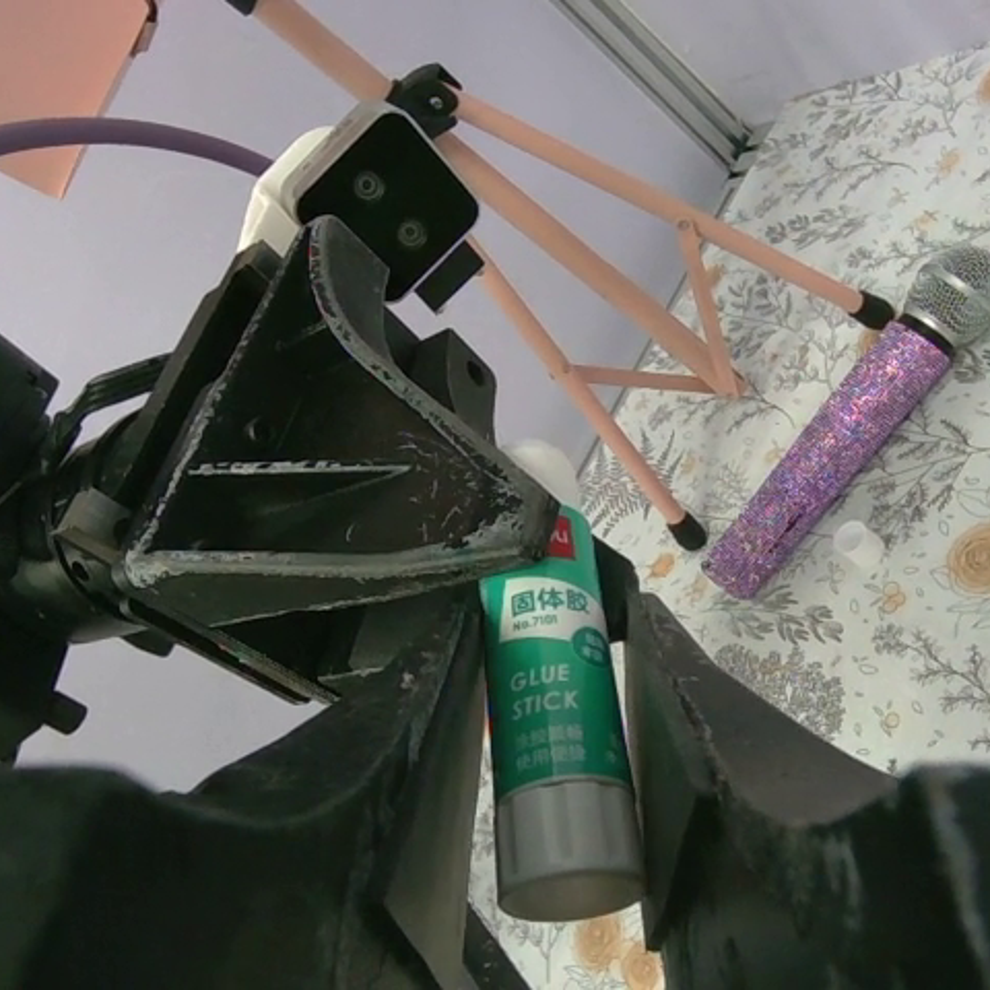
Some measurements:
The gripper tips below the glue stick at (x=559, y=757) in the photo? No.
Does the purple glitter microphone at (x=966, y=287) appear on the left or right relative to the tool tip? I'd say right.
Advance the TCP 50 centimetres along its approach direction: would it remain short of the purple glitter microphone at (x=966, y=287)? No
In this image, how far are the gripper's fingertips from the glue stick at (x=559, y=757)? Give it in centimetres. It measures 3.6 centimetres.
